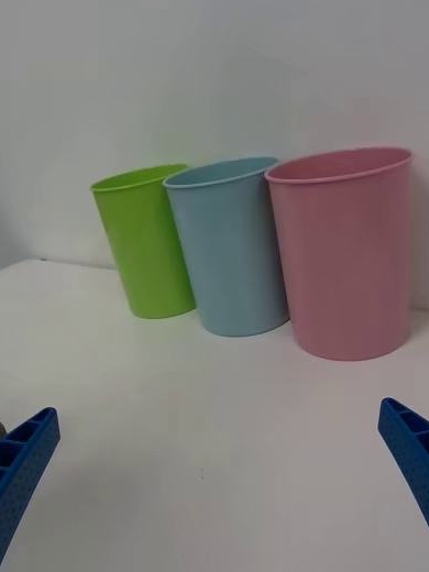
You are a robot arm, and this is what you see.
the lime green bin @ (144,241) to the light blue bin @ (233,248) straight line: 0.163 meters
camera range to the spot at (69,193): 0.947 meters
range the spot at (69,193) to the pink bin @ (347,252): 0.691 meters
